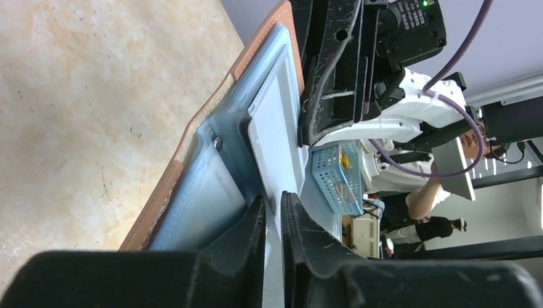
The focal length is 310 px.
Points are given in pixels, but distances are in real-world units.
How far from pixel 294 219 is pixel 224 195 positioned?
27mm

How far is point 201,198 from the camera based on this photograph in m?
0.10

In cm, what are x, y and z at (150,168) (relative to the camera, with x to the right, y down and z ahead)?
(-13.7, 1.6, 35.7)

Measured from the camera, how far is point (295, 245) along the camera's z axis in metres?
0.09

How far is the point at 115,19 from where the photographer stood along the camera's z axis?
1.199 ft

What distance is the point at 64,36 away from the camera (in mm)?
301

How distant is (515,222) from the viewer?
404.3 centimetres

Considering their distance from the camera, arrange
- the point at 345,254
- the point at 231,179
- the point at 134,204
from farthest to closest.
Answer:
the point at 134,204 → the point at 231,179 → the point at 345,254

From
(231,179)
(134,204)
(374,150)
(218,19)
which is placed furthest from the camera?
(374,150)

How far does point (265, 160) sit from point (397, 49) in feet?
0.71

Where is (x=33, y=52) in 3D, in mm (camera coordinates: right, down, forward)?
(-204, -87, 271)

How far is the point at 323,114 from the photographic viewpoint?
222 mm

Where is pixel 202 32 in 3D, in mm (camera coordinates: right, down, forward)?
(-118, -208, 541)

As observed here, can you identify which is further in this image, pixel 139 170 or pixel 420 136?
pixel 420 136

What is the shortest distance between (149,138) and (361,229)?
289.8 centimetres

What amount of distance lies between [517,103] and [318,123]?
87.9cm

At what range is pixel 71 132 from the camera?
0.28 meters

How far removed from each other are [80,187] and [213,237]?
0.23 metres

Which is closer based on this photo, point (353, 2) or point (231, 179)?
point (231, 179)

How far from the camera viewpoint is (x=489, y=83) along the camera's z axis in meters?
0.72

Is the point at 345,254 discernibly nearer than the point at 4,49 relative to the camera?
Yes

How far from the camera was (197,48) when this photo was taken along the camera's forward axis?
0.51m

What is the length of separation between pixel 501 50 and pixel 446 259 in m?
4.04
